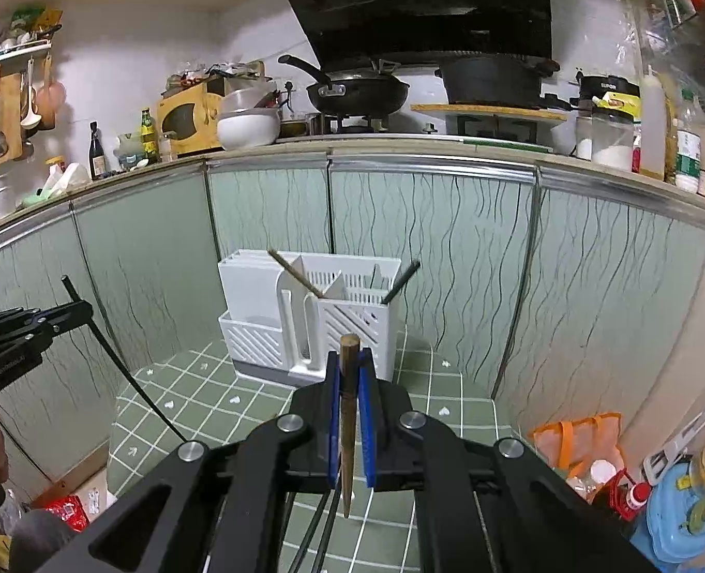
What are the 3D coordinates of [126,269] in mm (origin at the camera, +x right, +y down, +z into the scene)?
(-611, -45, 705)

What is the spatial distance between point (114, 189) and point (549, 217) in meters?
0.986

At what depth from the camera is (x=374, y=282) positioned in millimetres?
416

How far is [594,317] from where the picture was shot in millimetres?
513

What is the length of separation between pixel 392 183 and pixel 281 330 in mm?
400

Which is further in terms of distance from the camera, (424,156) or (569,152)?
(569,152)

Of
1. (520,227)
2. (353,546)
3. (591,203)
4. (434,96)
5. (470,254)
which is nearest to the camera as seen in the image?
(353,546)

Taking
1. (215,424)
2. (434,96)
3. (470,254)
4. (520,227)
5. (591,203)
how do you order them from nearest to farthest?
(215,424) < (591,203) < (520,227) < (470,254) < (434,96)

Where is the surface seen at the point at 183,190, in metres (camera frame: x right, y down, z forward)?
(-0.504, -0.287, 0.823)

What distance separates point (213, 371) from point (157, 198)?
57.2 centimetres

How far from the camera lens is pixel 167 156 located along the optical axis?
3.486 ft

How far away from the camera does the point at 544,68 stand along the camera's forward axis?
0.540 meters

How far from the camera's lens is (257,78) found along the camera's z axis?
1.068 meters

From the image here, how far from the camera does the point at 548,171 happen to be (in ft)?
1.516

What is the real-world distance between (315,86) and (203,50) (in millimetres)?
996

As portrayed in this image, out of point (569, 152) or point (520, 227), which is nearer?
point (520, 227)

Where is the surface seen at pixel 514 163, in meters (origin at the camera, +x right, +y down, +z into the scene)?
(0.299, -0.224, 0.498)

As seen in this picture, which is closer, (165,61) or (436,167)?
(436,167)

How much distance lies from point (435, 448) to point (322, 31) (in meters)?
1.312

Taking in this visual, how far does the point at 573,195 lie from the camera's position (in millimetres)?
454

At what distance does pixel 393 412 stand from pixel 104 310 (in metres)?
0.876

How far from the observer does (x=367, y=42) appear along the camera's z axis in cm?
91.5

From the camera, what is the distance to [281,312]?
1.260ft
